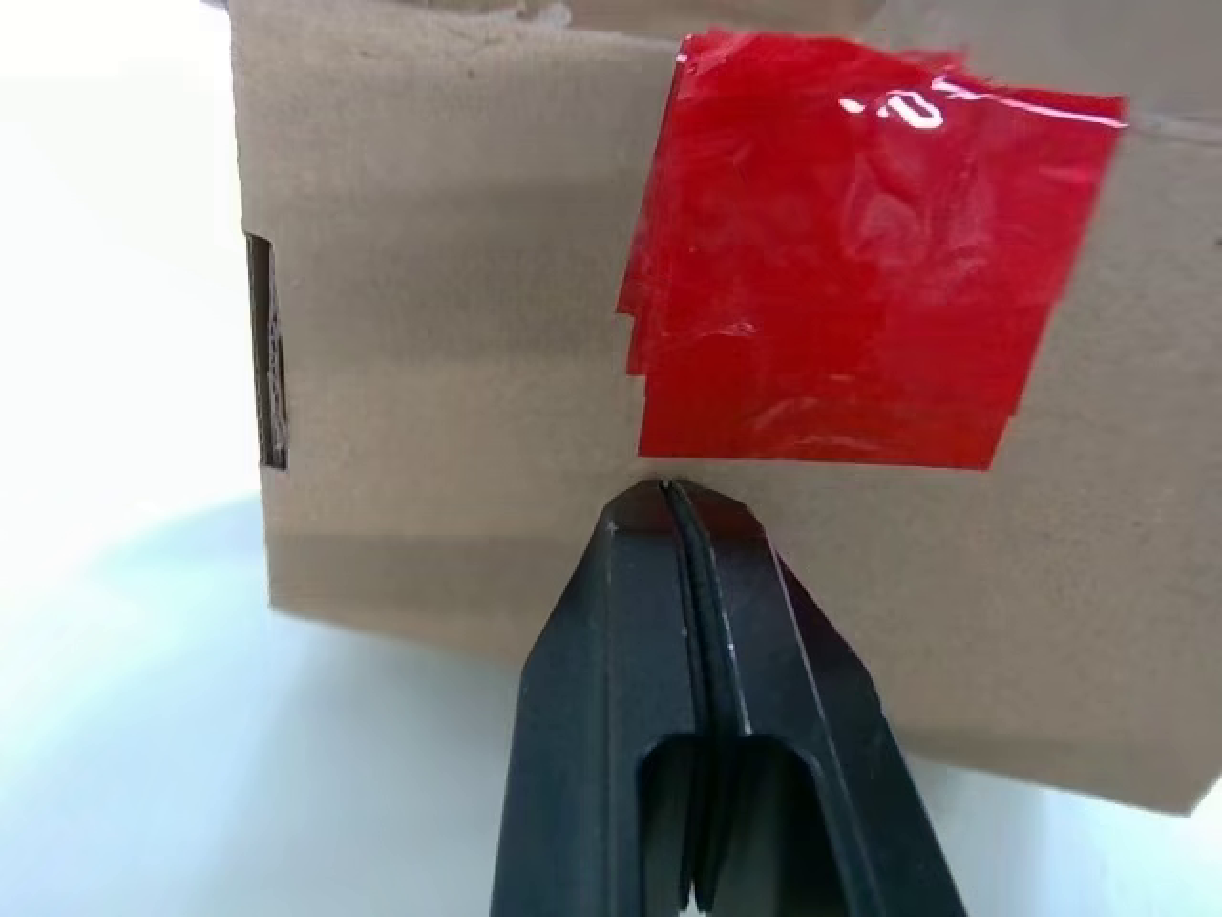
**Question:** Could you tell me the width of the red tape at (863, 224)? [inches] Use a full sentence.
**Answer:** The true width of the red tape at (863, 224) is 1.8 inches.

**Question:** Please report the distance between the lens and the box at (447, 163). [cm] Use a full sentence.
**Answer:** Seen from the camera, the box at (447, 163) lies at a depth of 8.6 centimeters.

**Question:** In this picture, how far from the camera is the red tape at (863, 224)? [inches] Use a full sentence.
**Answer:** Measured from the camera, the red tape at (863, 224) is 3.1 inches away.

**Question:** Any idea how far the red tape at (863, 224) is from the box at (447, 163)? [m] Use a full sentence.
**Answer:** The 3D distance between the red tape at (863, 224) and the box at (447, 163) comes to 0.047 meters.

